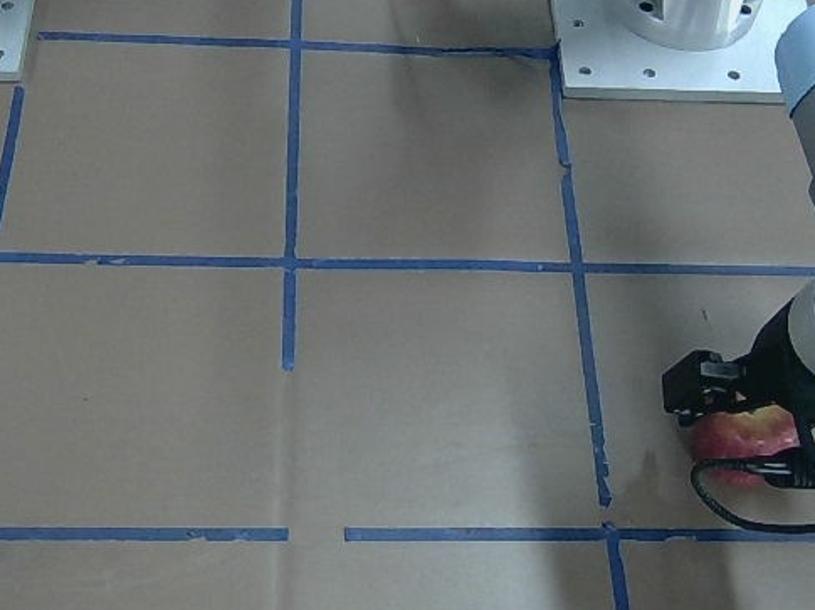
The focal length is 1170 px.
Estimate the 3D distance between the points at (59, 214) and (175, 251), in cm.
10.7
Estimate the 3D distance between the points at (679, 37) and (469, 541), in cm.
53.4
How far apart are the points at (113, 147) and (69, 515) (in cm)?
34.8
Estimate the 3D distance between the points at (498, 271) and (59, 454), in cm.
38.2
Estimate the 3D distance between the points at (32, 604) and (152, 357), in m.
0.211
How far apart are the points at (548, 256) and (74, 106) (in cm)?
43.9
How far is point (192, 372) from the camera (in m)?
0.911
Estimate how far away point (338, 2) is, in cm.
112.0
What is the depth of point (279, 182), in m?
1.013
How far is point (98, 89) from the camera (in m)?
1.052
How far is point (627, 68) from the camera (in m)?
1.083
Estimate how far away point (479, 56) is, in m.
1.093
